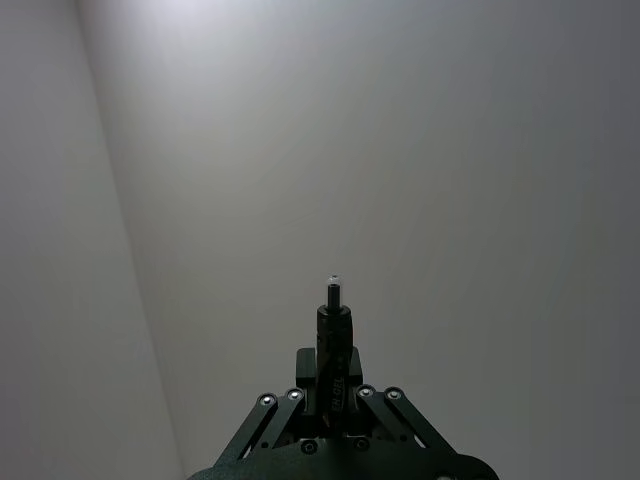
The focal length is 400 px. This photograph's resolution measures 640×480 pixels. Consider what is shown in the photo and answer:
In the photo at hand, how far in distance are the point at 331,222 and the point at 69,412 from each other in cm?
68.3

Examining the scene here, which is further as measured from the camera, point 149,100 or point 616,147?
point 149,100

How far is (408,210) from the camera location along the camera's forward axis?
42.8 cm

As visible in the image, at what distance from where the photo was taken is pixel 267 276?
607 mm

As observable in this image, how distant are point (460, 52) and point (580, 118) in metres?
0.123

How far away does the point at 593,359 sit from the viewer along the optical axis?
1.109ft

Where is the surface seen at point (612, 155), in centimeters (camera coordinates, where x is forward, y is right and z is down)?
(31.1, 23.6, -6.8)

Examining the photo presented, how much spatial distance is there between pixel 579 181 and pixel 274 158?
1.204 ft

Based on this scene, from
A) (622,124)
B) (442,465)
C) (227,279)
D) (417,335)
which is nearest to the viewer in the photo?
(442,465)

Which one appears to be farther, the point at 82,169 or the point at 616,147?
the point at 82,169

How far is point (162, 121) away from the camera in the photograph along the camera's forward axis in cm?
72.8

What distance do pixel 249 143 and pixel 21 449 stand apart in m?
0.695

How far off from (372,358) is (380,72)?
1.114 feet

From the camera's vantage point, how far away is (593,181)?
32.2 cm

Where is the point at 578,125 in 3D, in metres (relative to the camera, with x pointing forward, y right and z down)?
(0.322, 0.216, -0.095)

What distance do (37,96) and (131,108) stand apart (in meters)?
0.179

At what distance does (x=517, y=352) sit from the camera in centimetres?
37.7

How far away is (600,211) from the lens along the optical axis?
32.2cm

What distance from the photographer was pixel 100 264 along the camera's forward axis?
83.8 cm

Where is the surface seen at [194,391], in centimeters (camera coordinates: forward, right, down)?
(82.1, -25.6, 31.7)

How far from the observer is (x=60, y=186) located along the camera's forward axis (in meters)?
0.790

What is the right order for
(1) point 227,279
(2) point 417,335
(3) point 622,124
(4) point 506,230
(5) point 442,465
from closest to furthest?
(5) point 442,465 → (3) point 622,124 → (4) point 506,230 → (2) point 417,335 → (1) point 227,279
